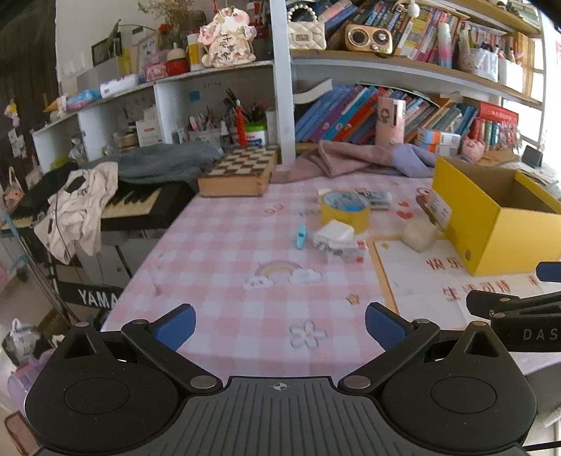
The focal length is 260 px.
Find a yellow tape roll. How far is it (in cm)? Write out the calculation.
Pixel: (347, 203)
Opposite edges: (321, 208), (369, 214)
Span in pixels = sqrt((369 - 321)^2 + (214 - 208)^2) = 48 px
Actual span ≈ 8.2 cm
Depth = focal length * actual span / span in pixels = 260 * 8.2 / 48 = 44.4 cm
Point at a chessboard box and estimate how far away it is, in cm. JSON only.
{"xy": [254, 184], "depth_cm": 55.1}
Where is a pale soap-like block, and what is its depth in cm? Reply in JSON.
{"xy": [419, 235], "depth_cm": 38.0}
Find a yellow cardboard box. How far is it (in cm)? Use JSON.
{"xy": [501, 222], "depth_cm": 26.1}
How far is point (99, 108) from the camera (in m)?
0.813
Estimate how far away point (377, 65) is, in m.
0.645
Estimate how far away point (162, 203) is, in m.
0.547
